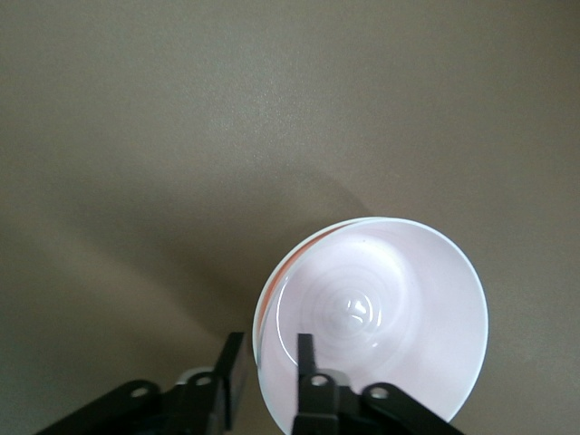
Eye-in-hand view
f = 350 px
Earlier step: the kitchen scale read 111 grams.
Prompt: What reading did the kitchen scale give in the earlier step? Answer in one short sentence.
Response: The kitchen scale read 111 grams.

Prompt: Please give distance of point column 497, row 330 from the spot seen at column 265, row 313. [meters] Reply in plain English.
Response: I get 0.162m.

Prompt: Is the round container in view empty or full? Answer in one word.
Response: Empty

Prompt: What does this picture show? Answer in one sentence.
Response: A black gripper reaches toward round white containers, one nested inside another, on a plain greyish-brown surface.

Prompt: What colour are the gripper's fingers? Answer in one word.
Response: Black

